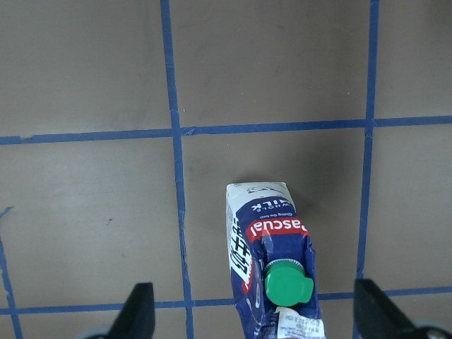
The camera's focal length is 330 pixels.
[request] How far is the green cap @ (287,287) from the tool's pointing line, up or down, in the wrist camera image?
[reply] down: 36 mm
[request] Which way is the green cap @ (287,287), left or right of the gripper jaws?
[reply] right
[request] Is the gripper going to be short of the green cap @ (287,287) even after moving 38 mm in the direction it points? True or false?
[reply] true
